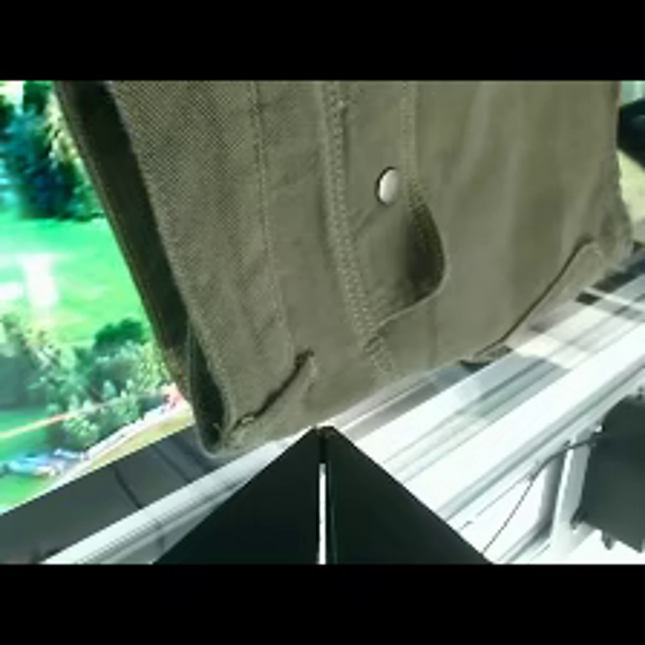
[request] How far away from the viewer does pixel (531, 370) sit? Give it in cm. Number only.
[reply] 53.9
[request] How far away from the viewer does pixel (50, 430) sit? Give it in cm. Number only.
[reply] 28.2
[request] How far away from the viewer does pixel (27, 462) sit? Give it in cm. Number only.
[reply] 28.0
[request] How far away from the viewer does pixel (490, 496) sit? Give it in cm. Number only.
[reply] 55.1
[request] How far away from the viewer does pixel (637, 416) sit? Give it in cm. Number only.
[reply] 61.1
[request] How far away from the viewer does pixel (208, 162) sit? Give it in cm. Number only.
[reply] 21.4
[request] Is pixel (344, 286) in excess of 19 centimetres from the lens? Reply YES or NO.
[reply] YES
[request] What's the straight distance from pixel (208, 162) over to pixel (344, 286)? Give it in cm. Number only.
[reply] 8.6
